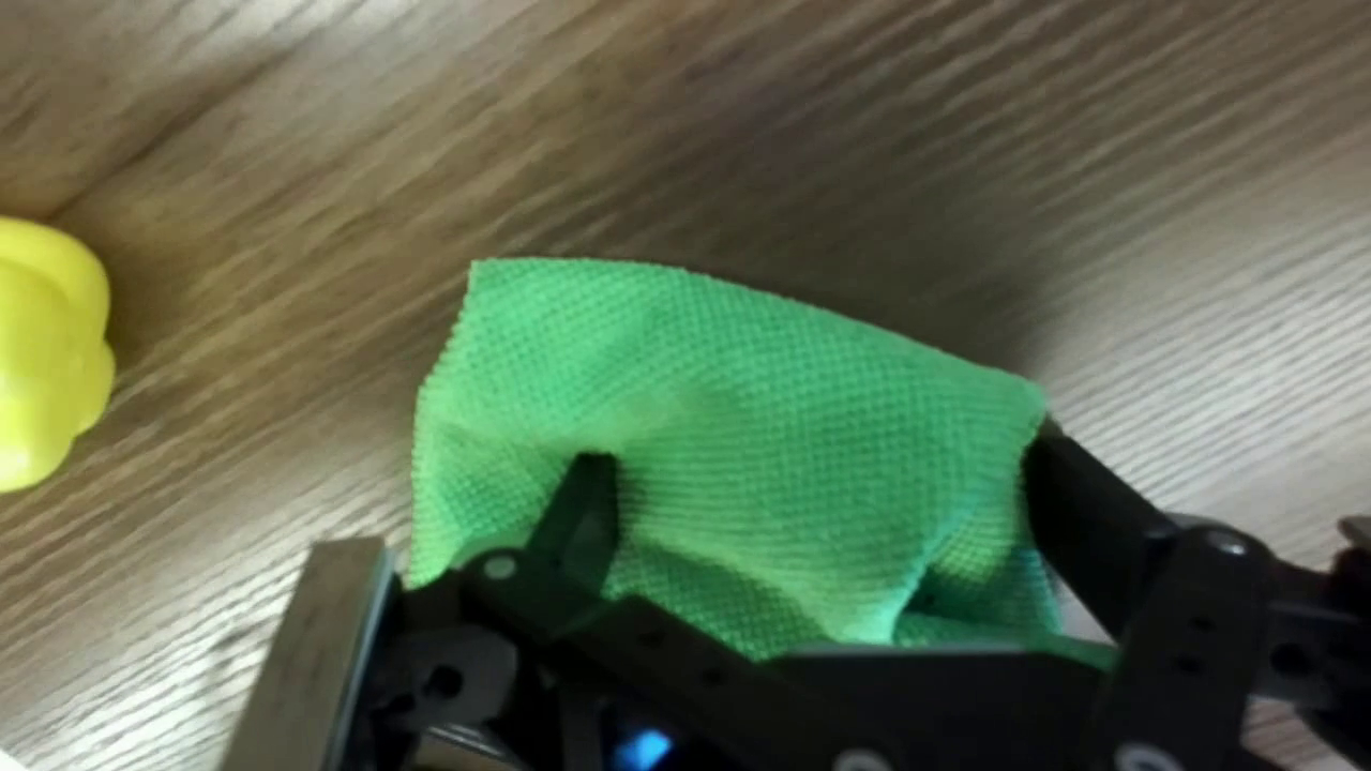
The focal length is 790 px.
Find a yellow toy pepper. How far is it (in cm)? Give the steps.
Pixel: (46, 353)
Edges: (58, 230), (58, 467)
Span in pixels = 467 - 230 = 237 px
Real span ≈ 4.1 cm
Distance from the camera = focal length × real span / span in pixels = 790 × 4.1 / 237 = 13.7 cm
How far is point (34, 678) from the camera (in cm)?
18.7
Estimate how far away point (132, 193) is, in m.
0.14
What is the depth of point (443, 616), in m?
0.11
